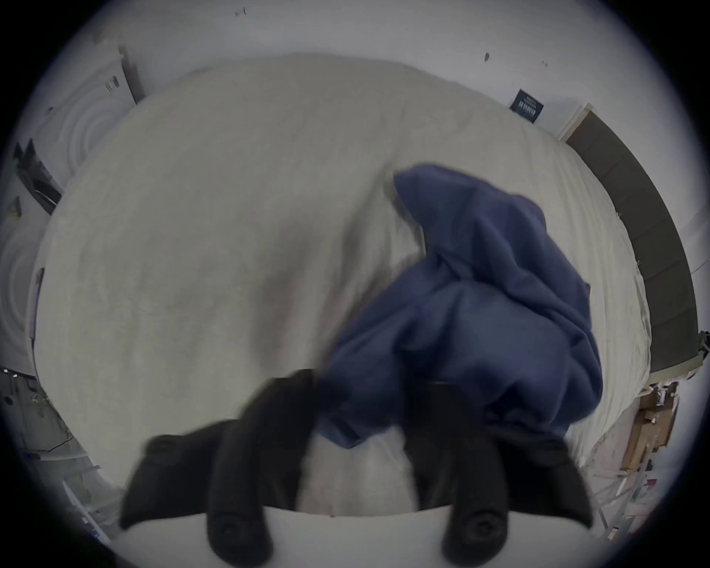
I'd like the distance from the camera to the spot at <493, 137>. ~27.6 centimetres.
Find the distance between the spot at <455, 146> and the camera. ~23.3 centimetres.
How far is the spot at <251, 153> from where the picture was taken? ~18.4 centimetres.
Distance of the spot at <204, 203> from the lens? ~15.7 centimetres.
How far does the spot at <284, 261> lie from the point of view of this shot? ~14.7 centimetres.
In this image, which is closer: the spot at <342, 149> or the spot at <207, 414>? The spot at <207, 414>.
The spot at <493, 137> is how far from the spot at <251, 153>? ~40.9 centimetres.
